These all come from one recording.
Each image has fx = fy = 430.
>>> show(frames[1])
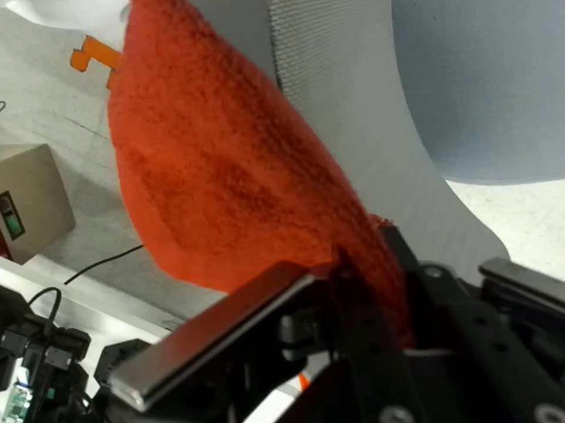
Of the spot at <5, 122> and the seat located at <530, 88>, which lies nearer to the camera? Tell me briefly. the seat located at <530, 88>
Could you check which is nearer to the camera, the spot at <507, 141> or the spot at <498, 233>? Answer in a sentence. Pretty sure it's the spot at <507, 141>.
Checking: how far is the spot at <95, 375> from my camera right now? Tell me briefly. About 72.0 cm from the camera.
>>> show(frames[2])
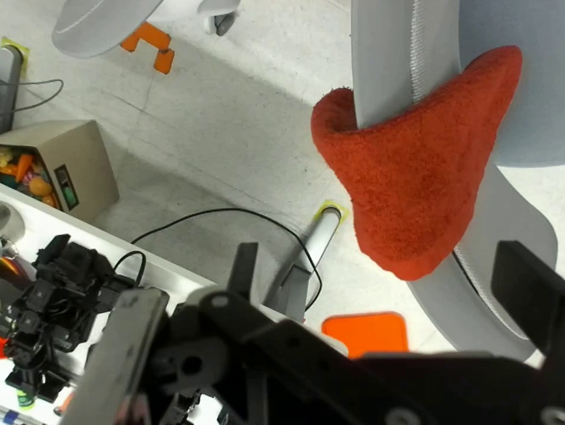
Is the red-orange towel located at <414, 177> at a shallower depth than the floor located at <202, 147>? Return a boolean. true
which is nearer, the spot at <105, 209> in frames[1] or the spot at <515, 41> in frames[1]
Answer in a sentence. The nearer one is the spot at <515, 41> in frames[1].
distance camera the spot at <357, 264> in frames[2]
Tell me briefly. 144.9 cm.
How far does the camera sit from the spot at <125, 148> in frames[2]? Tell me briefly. 138.3 cm from the camera.
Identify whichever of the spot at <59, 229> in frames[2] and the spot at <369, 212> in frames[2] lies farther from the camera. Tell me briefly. The spot at <59, 229> in frames[2], by depth.
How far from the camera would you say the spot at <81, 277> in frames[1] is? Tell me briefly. Around 142.2 cm.
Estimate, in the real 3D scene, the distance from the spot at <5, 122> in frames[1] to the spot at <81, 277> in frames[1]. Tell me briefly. Roughly 51.8 cm.
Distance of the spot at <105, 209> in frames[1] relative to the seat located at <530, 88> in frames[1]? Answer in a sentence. The distance is about 116.9 cm.
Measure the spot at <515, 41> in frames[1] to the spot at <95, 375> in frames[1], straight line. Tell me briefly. Best guess: 79.6 cm.
